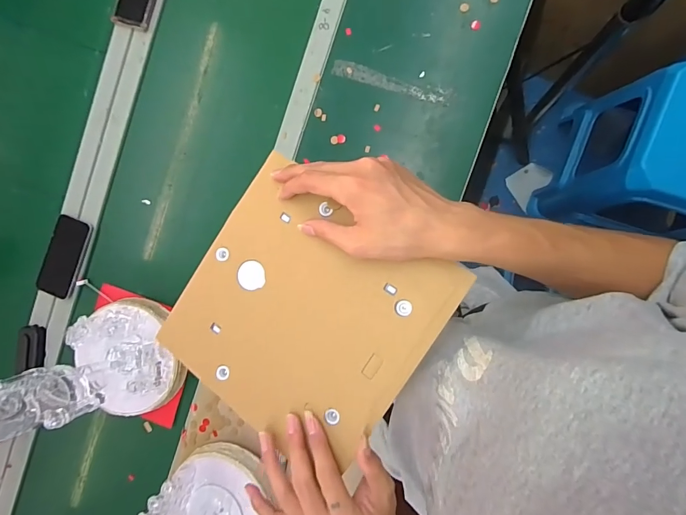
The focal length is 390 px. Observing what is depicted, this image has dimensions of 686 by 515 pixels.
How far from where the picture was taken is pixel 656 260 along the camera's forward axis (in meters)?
0.308

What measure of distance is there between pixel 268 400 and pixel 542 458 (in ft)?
0.724

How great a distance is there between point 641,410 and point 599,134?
1.385 metres

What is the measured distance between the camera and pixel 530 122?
1156mm

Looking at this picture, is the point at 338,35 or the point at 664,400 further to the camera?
the point at 338,35

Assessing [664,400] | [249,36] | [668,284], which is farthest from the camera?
[249,36]

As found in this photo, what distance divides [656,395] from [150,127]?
2.761 feet

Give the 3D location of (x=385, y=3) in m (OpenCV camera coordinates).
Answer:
(0.073, -0.435, 0.665)

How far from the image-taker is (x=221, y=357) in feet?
1.173

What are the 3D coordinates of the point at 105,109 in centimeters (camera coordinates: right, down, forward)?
(-45.2, -28.1, 73.9)

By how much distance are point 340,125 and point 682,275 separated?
52.6 centimetres

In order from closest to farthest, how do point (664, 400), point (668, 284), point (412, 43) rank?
point (664, 400) → point (668, 284) → point (412, 43)

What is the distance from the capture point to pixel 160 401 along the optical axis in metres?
0.694

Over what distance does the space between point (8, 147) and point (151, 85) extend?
0.441m

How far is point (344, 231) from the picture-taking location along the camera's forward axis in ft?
1.027

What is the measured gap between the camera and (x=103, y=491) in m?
0.926

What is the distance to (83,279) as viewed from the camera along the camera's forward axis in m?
0.752

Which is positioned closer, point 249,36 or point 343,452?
point 343,452

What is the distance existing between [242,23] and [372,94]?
0.996ft

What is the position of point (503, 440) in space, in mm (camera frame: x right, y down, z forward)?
(98, 112, 238)

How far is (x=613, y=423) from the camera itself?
18.6cm

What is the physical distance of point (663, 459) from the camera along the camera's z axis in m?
0.164

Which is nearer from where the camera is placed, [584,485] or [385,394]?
[584,485]
